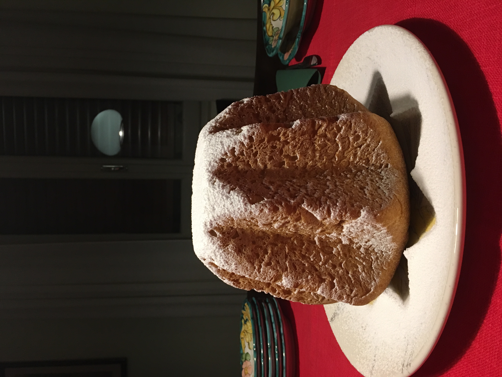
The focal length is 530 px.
how far apart the surface at (261, 212) and the green object on table at (296, 78)
Answer in a sentence. Answer: Taking depth into account, the surface at (261, 212) and the green object on table at (296, 78) are 0.396 metres apart.
Does the camera see the green object on table at (296, 78) at a greater distance than the surface at (261, 212)? Return a boolean. Answer: True
How far does the pandoro cake at (301, 197) lie from the point of view of this shot? Answer in a sentence. Answer: From where the picture was taken, the pandoro cake at (301, 197) is about 0.472 metres away.
